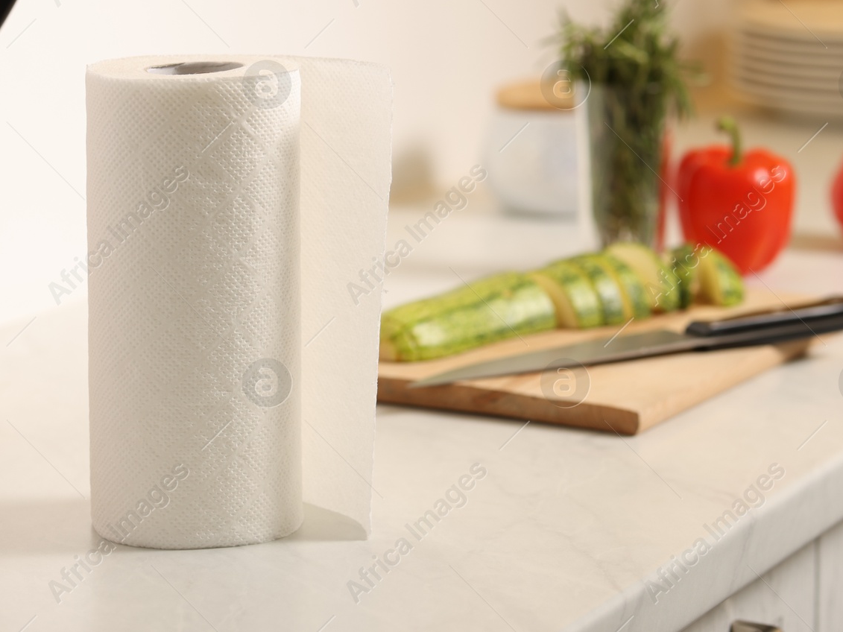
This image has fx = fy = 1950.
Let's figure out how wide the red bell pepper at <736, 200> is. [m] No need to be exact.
0.1

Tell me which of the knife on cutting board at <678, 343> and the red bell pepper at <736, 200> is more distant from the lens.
red bell pepper

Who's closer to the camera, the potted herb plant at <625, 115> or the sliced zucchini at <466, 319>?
sliced zucchini

